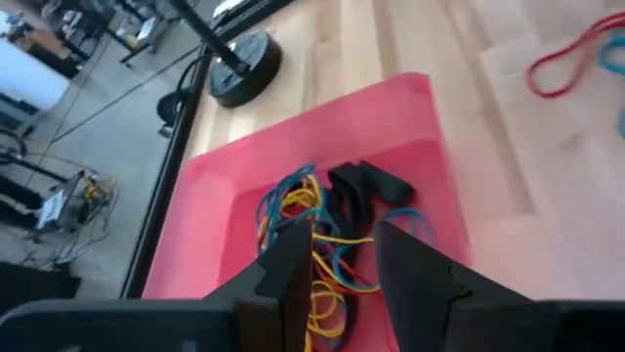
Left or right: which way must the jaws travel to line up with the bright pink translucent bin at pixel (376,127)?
Right.

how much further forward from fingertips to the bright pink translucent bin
163 mm.

